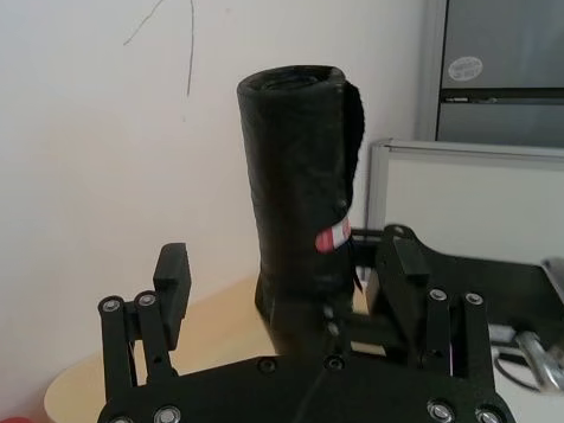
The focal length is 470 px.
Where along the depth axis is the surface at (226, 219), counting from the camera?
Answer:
568 mm
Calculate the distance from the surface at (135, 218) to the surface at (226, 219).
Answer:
145 mm
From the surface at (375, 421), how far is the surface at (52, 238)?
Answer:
329 mm
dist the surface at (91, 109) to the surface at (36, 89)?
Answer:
50 mm
